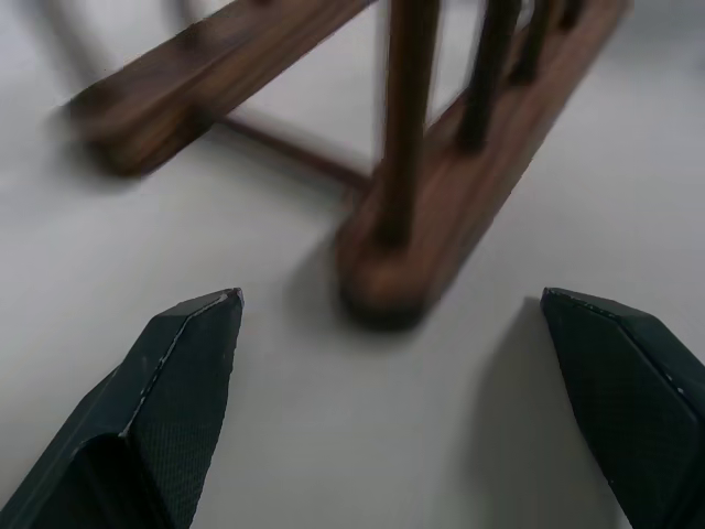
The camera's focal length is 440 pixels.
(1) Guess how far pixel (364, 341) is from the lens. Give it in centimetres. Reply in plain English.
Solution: Seen from the camera, pixel (364, 341) lies at a depth of 9.7 centimetres.
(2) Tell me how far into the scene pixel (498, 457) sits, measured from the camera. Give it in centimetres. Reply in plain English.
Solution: Measured from the camera, pixel (498, 457) is 8.3 centimetres away.
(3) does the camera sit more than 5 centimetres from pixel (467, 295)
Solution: Yes.
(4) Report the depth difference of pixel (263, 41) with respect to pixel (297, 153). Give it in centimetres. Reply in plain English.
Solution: The depth of pixel (263, 41) minus the depth of pixel (297, 153) comes out to 2.7 centimetres.
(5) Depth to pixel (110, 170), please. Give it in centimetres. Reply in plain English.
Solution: Pixel (110, 170) lies at roughly 12.7 centimetres from the camera.
